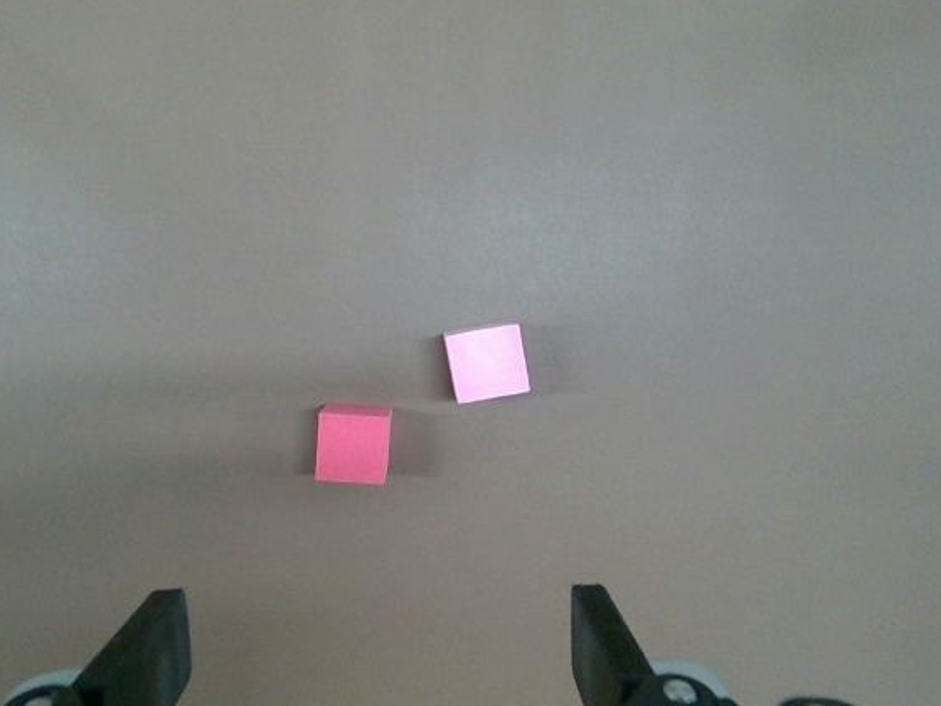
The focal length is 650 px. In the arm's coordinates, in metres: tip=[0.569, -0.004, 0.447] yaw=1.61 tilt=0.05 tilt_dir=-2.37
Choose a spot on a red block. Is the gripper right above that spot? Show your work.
Red block: at (354, 443)
Spot straight below the gripper: (424, 383)
Error right in the image ≈ -0.060 m
Error up in the image ≈ -0.045 m
Image right, in the arm's axes = (cos(yaw), sin(yaw)) = (cos(1.61), sin(1.61)) = (-0.039, 0.999)
Image up, in the arm's axes = (-sin(yaw), cos(yaw)) = (-0.999, -0.039)
Move = error right · image right + error up · image up = -0.060 · (-0.039, 0.999) + (-0.045) · (-0.999, -0.039) = (0.047, -0.058) m
Goal = tip + move = (0.569, -0.004) + (0.047, -0.058) = (0.616, -0.062) m
Distance to move = √(0.047² + (-0.058)²) = 0.075 m
Lined up (within 0.02 m)? 0.075 ≥ 0.02, so no
